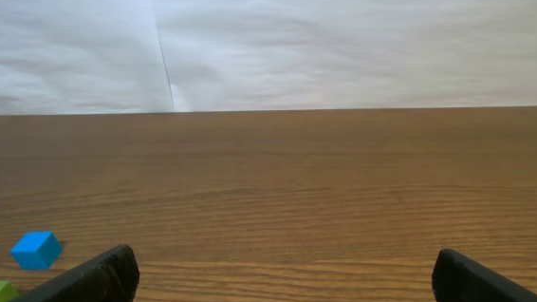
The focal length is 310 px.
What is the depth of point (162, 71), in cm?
59.2
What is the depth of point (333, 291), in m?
0.28
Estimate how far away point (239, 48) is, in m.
0.56
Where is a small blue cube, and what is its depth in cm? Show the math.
Position in the image: (36, 250)
Opposite edges: (36, 232), (36, 269)
Apparent size = 269 - 232 = 37 px
Real size ≈ 3.7 cm
Depth = focal length × real size / apparent size = 310 × 3.7 / 37 = 31.0 cm
